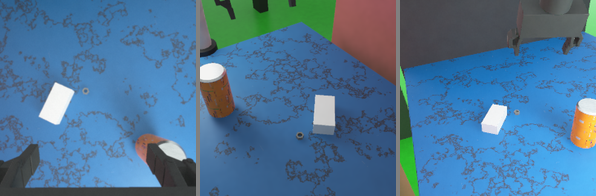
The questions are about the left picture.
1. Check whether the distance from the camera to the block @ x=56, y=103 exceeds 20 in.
no
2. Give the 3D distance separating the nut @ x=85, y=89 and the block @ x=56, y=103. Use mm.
85 mm
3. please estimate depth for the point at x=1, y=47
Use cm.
43.7 cm
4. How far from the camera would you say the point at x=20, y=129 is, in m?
0.404 m
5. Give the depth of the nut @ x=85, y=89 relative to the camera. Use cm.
40.5 cm
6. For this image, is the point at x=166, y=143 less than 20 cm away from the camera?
no
